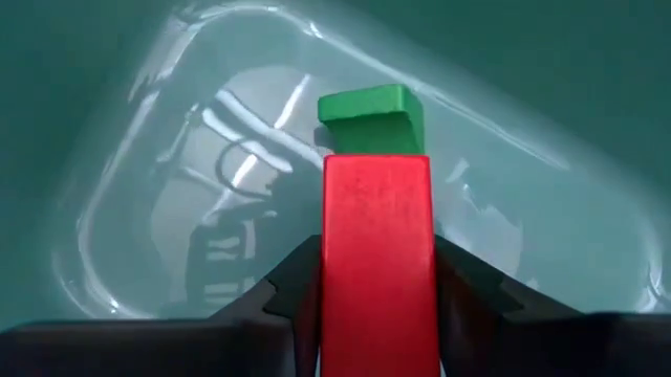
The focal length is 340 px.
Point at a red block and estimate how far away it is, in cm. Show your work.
Location: (379, 262)
Endpoints: (323, 265), (434, 265)
Size in the image = 434 - 323 = 111 px
Physical size ≈ 2.8 cm
Depth = focal length · physical size / size in the image = 340 · 2.8 / 111 = 8.6 cm
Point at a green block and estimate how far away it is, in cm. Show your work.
Location: (371, 116)
Endpoints: (319, 118), (423, 118)
Size in the image = 423 - 319 = 104 px
Physical size ≈ 3.9 cm
Depth = focal length · physical size / size in the image = 340 · 3.9 / 104 = 12.8 cm
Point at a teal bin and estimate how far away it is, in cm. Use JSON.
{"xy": [166, 142], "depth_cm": 13.5}
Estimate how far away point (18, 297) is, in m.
0.12
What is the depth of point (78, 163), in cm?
12.5
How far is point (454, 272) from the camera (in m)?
0.08
